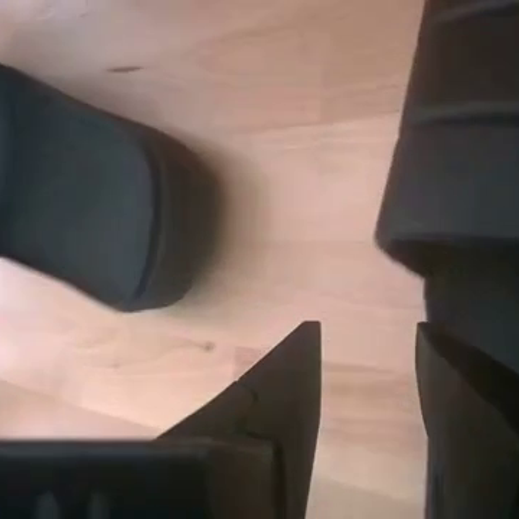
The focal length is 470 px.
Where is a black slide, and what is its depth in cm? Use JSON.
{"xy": [75, 193], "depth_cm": 21.6}
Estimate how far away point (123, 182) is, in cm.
19.7
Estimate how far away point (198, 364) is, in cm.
22.0
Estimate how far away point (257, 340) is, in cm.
20.2
